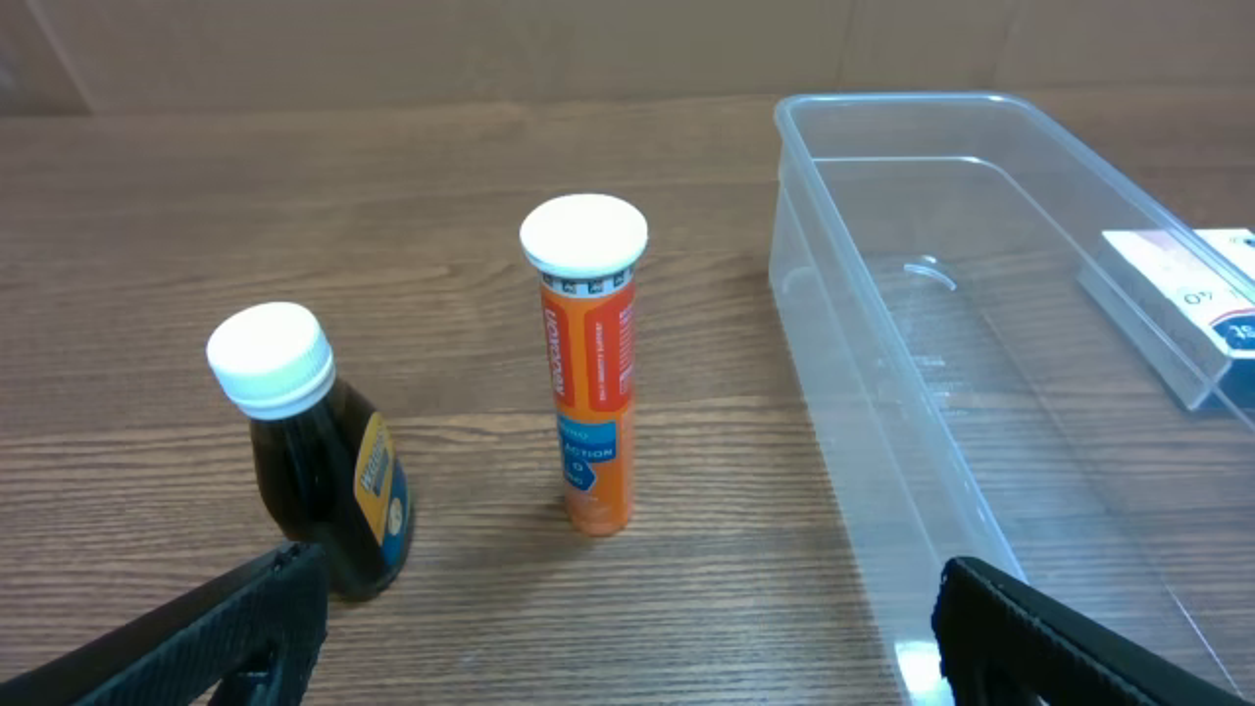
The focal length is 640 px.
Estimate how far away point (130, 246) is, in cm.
40.4
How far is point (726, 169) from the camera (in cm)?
47.3
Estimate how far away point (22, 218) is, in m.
0.427
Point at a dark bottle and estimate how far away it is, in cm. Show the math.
Position in the image: (334, 483)
Edges: (257, 473), (383, 424)
Apparent size = sqrt((383 - 257)^2 + (473 - 424)^2) = 135 px
True size: about 4.2 cm
Depth = focal length * true size / apparent size = 640 * 4.2 / 135 = 19.9 cm
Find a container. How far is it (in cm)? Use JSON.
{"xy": [1022, 457], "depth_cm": 28.2}
